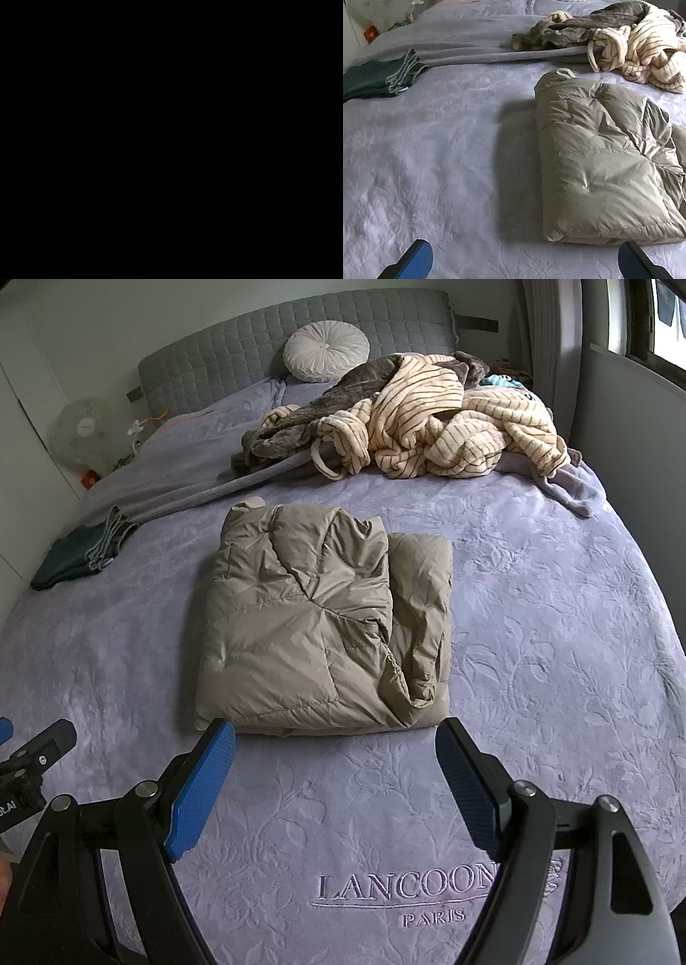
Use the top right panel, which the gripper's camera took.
How far into the scene is the lilac bedspread near (414, 183), counting from the camera? Roughly is fine.
~401 mm.

Along the viewing direction, how far away is the khaki puffer jacket near (612, 165)? Roughly is fine.
~293 mm.

I'd like to know which is nearer the camera: point (595, 220) or the folded dark green garment near (374, 82).
Point (595, 220).

Need the farther of point (536, 181) and point (551, 234) from the camera.
Point (536, 181).

Estimate the camera's range to point (591, 216). Roughly is fine.
~256 mm.

